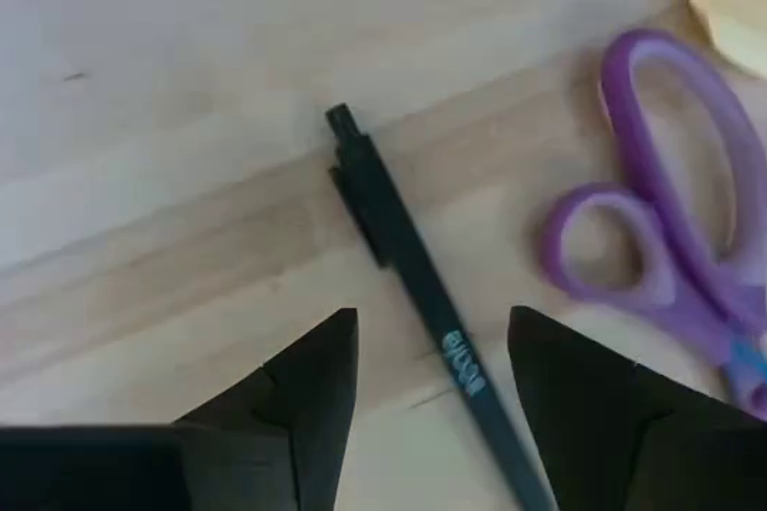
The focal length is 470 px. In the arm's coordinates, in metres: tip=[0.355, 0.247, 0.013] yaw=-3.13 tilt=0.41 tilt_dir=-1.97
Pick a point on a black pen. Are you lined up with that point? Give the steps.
Black pen: at (405, 270)
Where the gripper would land: (426, 324)
Gap right in the picture ≈ -0.006 m
Gap up in the picture ≈ 0.015 m
Picture right, in the arm's axes = (cos(yaw), sin(yaw)) = (cos(-3.13), sin(-3.13)) = (-1.000, -0.012)
Picture up, in the arm's axes = (-sin(yaw), cos(yaw)) = (0.012, -1.000)
Move = gap right × picture right + gap up × picture up = -0.006 × (-1.000, -0.012) + 0.015 × (0.012, -1.000) = (0.006, -0.015) m
New position = tip + move = (0.355, 0.247) + (0.006, -0.015) = (0.361, 0.232) m
Length of the move = √(0.006² + (-0.015)²) = 0.016 m
Lined up (within 0.02 m)? 0.016 < 0.02, so yes
